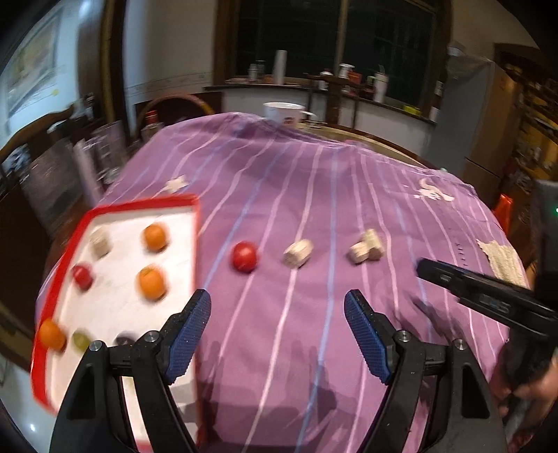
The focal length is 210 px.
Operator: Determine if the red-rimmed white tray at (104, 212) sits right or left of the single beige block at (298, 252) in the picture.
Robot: left
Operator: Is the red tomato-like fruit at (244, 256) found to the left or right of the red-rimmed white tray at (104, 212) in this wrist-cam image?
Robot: right
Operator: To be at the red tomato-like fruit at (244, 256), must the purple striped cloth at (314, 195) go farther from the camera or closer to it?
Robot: closer
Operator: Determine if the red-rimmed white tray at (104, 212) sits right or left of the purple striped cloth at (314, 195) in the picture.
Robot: left
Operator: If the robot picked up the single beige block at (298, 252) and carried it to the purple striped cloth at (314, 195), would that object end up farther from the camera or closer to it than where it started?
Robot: farther
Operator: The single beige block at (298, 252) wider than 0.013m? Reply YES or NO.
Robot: YES
